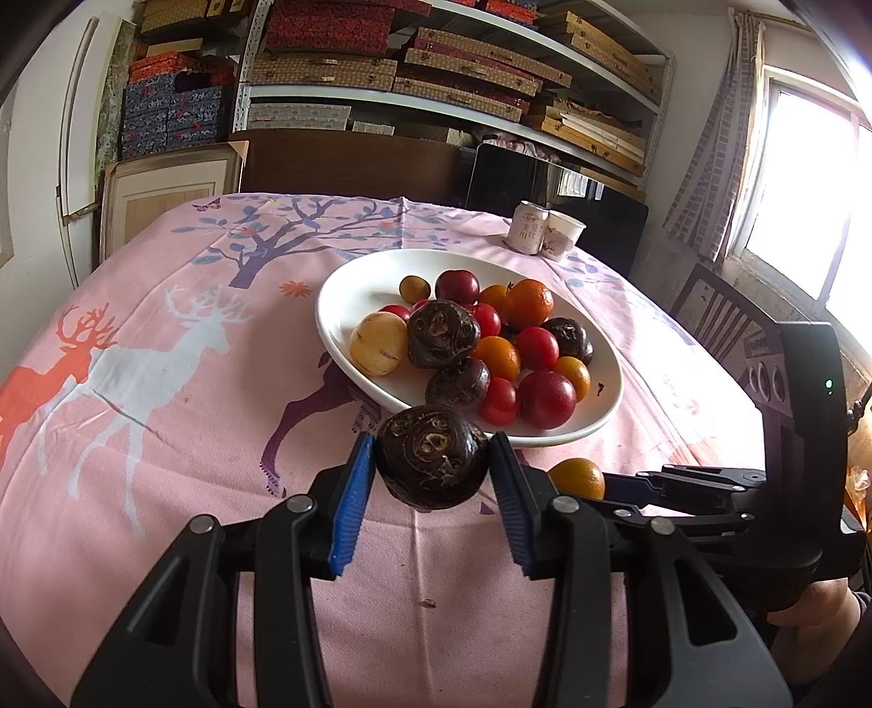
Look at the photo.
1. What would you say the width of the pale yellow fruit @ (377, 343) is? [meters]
0.036m
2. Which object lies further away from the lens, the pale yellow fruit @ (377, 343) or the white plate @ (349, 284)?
The white plate
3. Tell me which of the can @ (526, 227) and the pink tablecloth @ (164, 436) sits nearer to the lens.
The pink tablecloth
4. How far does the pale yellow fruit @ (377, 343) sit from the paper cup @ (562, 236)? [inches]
19.4in
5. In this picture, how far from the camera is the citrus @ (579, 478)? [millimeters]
152mm
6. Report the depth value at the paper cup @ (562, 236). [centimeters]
55.1cm
